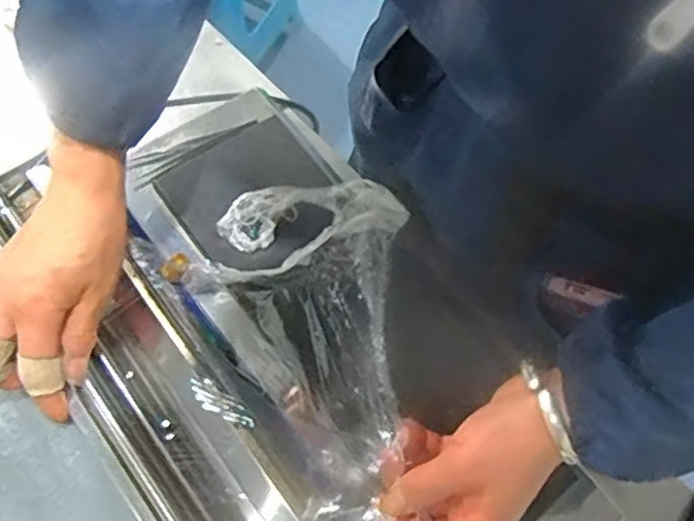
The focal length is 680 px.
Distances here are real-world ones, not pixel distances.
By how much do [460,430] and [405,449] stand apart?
4.3cm

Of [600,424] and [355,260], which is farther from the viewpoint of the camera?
[355,260]

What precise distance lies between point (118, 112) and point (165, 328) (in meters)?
0.159

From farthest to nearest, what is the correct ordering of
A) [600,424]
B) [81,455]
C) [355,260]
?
[355,260] → [81,455] → [600,424]

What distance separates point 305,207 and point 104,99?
0.212 meters

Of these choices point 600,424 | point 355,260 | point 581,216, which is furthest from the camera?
point 355,260

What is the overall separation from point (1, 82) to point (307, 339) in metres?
0.408

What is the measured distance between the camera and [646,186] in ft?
1.137

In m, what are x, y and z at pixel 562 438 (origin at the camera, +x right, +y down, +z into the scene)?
(0.115, 0.095, 0.372)

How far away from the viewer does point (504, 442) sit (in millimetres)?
371

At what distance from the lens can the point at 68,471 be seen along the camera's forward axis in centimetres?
43.9

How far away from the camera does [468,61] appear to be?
1.002 feet

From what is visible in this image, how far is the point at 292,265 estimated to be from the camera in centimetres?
51.3

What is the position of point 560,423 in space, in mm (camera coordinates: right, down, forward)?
(113, 86, 367)

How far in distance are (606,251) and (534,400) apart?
100 mm

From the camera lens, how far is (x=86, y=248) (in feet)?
1.306

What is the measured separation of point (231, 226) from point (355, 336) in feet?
0.447

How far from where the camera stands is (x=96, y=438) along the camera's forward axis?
1.465 feet

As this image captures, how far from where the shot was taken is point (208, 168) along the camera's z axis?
1.874ft

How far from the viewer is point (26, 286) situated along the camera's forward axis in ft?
1.282

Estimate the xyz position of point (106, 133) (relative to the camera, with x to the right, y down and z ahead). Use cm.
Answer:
(-13.9, -7.3, 38.7)

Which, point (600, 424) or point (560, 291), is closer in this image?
point (600, 424)

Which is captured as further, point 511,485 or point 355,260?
point 355,260
